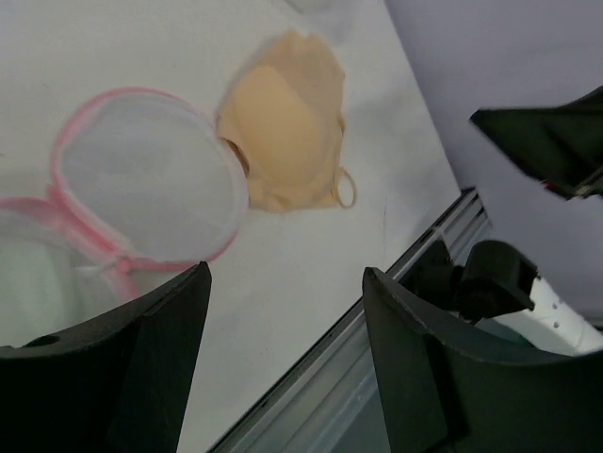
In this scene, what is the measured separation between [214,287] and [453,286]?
0.311 m

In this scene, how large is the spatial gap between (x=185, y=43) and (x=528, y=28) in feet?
1.656

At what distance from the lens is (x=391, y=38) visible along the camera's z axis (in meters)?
0.618

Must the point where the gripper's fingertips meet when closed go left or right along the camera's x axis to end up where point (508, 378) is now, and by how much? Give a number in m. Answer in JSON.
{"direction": "right", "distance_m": 0.032}

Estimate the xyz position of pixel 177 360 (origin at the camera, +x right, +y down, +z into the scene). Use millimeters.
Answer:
(-37, 40, 112)

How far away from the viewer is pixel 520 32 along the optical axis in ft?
1.819

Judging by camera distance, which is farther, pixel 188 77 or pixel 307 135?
pixel 307 135

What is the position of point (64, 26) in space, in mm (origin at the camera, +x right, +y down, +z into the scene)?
(-191, -164, 296)

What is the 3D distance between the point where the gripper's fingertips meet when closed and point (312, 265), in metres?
0.277

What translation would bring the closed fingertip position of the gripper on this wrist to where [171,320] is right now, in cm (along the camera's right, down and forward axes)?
(-3.1, 0.9, -4.3)

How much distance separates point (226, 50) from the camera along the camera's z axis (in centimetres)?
39.5

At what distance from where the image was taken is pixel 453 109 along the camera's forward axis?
0.669 metres

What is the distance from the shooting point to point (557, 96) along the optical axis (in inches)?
22.03

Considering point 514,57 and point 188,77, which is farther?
point 514,57

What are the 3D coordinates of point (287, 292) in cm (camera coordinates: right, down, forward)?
(-1.3, 6.8, 39.6)

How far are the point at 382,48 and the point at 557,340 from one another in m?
0.484

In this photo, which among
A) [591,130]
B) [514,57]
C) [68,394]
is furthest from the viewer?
[514,57]

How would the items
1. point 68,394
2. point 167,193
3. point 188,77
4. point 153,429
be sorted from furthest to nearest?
1. point 188,77
2. point 167,193
3. point 153,429
4. point 68,394

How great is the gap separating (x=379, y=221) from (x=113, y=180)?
1.121 feet

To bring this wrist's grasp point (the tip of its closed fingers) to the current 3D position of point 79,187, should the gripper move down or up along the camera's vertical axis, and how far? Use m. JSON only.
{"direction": "up", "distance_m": 0.050}

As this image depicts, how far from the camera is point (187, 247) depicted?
1.088 feet

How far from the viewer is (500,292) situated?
41.4 cm

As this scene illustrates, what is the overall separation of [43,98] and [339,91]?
1.055ft

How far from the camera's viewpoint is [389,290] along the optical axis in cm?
11.5

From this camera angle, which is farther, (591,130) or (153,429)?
(591,130)

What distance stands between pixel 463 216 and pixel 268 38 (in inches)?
17.88

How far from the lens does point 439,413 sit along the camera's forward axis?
6.9 centimetres
